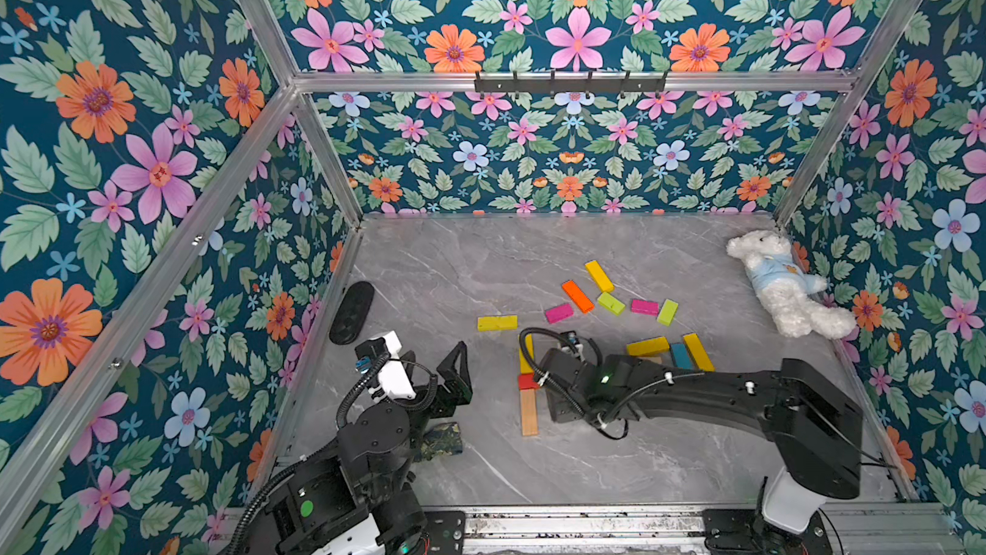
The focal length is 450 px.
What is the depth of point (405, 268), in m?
1.120
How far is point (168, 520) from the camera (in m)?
0.668
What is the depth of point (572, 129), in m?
1.068
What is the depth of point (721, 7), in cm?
85.0
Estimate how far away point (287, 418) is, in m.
0.930
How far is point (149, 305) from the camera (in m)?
0.597
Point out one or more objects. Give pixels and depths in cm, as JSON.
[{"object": "left aluminium frame bar", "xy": [47, 441], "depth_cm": 47.7}, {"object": "floral patterned pouch", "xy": [449, 439], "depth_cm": 83.4}, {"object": "black oval case", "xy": [354, 308], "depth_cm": 100.8}, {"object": "yellow block at back", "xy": [597, 273], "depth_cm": 109.4}, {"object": "metal base rail", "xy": [878, 533], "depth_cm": 76.7}, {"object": "black hook rail", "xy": [591, 84], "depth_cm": 93.5}]
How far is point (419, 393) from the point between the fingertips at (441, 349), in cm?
10.7
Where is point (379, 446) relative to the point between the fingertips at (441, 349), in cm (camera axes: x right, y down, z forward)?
-1.4, 5.6, -21.6
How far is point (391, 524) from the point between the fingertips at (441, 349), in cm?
25.3
